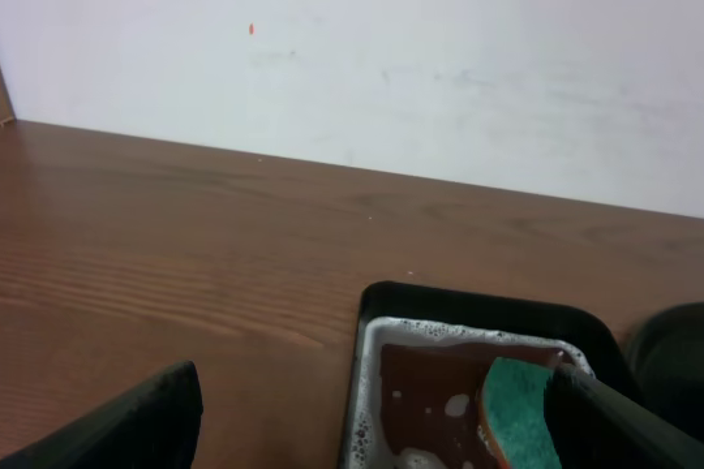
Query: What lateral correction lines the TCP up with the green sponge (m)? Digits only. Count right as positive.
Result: +0.082
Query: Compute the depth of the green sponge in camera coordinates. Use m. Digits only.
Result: 0.250
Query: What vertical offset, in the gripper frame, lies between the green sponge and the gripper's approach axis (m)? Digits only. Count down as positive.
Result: +0.135
